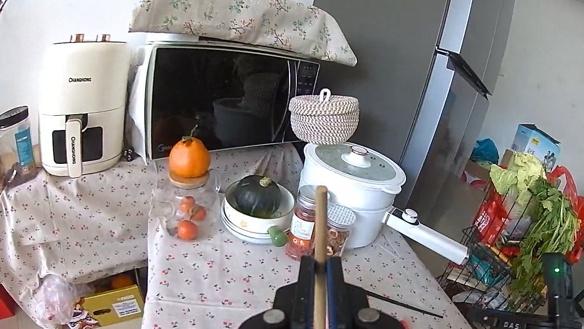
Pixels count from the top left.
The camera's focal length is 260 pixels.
**If a point cloud filter discards everything beyond a cutoff distance, which of the squash at x=256, y=196 or the wooden chopstick at x=320, y=194 could survive while the other is cut?**
The wooden chopstick.

**If the rule is 'grab the squash at x=256, y=196 unless it is closer to the camera than the wooden chopstick at x=320, y=194', should the squash at x=256, y=196 be grabbed?**
Yes.

